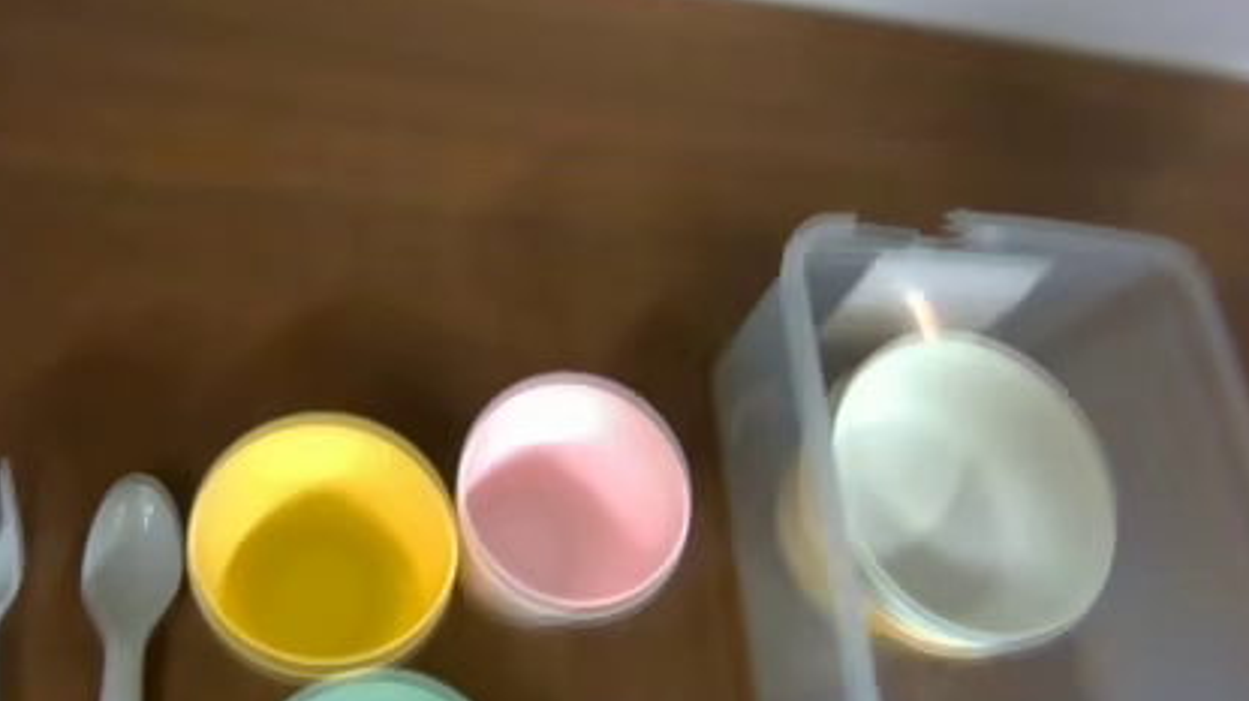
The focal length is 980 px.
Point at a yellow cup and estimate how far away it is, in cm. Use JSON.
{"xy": [320, 537], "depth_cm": 35.2}
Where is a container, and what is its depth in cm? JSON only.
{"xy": [1190, 687], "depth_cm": 38.6}
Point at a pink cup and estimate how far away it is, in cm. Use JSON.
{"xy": [576, 482], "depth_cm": 35.4}
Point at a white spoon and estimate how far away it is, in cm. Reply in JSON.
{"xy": [133, 549], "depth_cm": 34.9}
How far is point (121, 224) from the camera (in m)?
0.397
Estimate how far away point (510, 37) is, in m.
0.473
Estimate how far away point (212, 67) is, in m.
0.431
